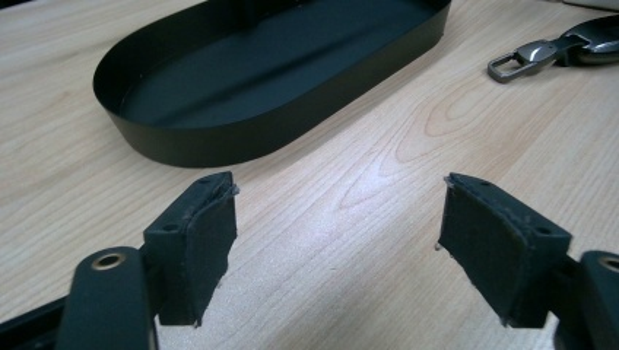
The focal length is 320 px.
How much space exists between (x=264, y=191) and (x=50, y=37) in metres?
0.309

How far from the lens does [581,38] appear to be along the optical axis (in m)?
0.222

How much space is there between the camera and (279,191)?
17.2cm

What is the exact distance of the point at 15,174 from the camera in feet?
0.624

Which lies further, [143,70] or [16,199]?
[143,70]

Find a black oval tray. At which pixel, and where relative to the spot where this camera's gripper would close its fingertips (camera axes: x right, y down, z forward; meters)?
(292,124), offset (-0.020, -0.037, 0.072)

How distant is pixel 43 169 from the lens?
19.1 centimetres

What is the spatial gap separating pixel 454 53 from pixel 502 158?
113 millimetres

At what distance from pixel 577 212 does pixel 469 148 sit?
5.9 centimetres

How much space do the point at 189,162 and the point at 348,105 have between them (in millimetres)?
108

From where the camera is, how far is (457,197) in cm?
9.0

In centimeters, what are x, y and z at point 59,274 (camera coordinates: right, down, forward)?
(-11.7, 4.7, 14.7)

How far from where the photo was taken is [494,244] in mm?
75

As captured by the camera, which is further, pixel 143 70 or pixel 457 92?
pixel 143 70

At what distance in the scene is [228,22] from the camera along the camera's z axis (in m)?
0.279

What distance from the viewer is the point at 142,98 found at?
0.229 meters

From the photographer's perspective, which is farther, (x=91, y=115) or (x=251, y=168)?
(x=91, y=115)

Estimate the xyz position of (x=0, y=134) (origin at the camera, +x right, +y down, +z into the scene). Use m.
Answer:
(-0.211, -0.028, 0.215)
